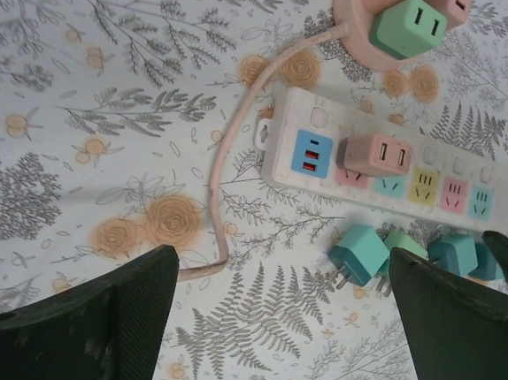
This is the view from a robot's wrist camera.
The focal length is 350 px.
Q1. Which of the teal cube at pixel (x=409, y=29) or the white power strip at pixel (x=452, y=186) would a wiper moving downward from the image's top border reach sooner?
A1. the teal cube

Q2. Which side of the white power strip at pixel (x=452, y=186) do I nudge, right or left, so it ends up farther from the middle of the image?
A2. left

Q3. Which answer, left or right, is the true side of the gripper where the teal cube at pixel (x=409, y=29) sits in the camera view?
A3. right

Q4. Were the photo reflected across its horizontal midline, where would the white power strip at pixel (x=452, y=186) end up, right or left?
A4. right

